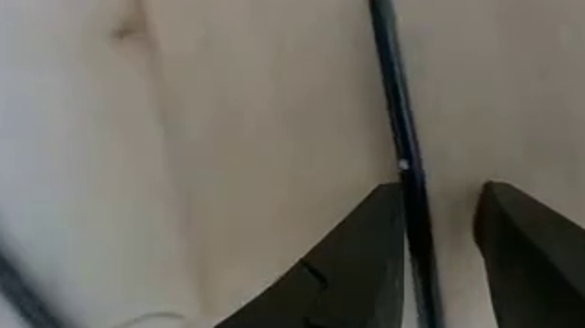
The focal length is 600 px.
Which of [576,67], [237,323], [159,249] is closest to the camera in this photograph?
[237,323]

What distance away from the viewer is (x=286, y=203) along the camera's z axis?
0.111 m

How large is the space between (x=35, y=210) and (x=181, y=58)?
4.1 cm

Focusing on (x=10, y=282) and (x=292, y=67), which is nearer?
(x=292, y=67)

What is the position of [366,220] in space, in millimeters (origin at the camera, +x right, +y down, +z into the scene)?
(11, 8, 89)

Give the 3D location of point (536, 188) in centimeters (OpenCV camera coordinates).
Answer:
(4.2, 0.4, 9.8)

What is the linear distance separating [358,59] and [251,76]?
0.76 inches

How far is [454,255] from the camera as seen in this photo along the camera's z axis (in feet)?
0.340

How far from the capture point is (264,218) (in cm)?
11.2

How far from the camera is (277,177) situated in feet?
0.363

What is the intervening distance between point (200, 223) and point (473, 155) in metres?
0.051

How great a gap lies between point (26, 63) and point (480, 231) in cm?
8.7

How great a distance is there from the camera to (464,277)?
10.4 cm

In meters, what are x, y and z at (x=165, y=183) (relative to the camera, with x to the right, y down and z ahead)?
(-0.023, 0.003, 0.117)

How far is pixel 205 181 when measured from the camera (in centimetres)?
11.4

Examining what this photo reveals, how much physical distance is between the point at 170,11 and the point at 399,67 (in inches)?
1.65

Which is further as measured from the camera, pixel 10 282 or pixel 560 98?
pixel 10 282

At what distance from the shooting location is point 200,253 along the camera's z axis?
0.383 ft

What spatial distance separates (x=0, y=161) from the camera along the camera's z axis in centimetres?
12.4

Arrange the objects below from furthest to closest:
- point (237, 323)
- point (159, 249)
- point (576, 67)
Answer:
point (159, 249) → point (576, 67) → point (237, 323)

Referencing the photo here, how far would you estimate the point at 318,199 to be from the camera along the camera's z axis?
4.30 inches

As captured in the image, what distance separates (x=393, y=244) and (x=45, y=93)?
0.238ft
